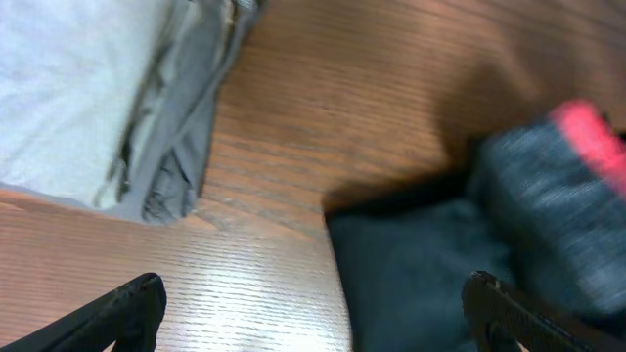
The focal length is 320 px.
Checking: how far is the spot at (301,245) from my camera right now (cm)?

That's 24.8 centimetres.

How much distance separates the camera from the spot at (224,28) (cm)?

Close to 20.2 centimetres.

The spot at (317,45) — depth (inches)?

Its depth is about 9.7 inches.

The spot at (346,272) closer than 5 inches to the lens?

no

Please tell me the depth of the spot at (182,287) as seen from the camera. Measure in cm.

It's roughly 23.8 centimetres from the lens.

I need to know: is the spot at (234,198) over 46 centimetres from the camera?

no

